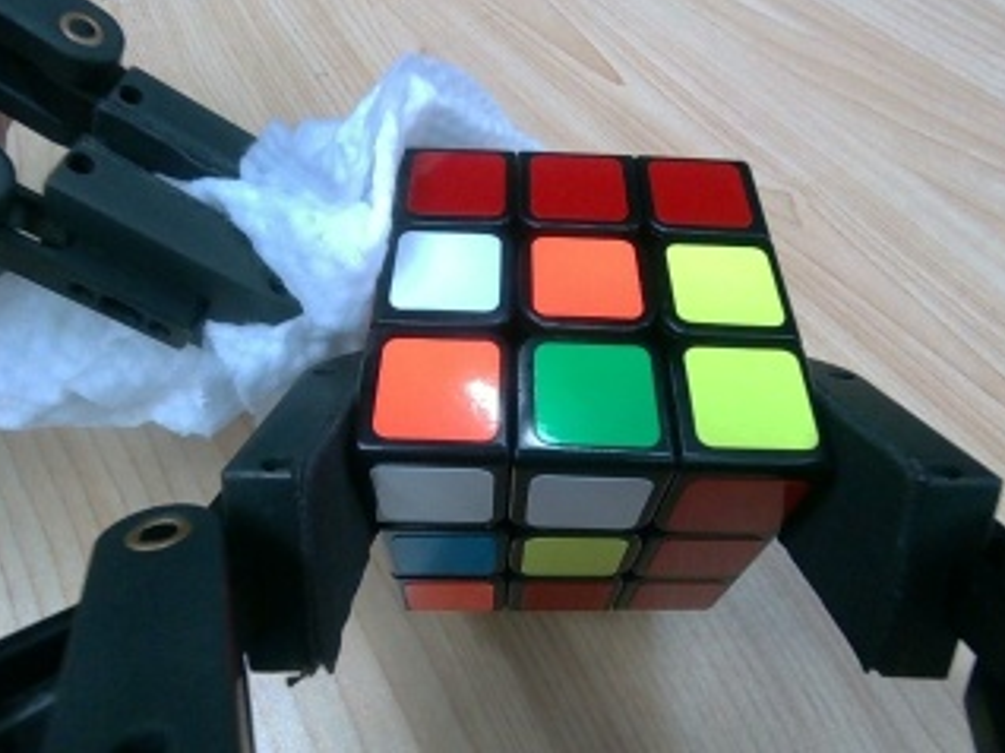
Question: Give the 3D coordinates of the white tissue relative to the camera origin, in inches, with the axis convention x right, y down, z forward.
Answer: (-2.7, 0.0, 4.0)

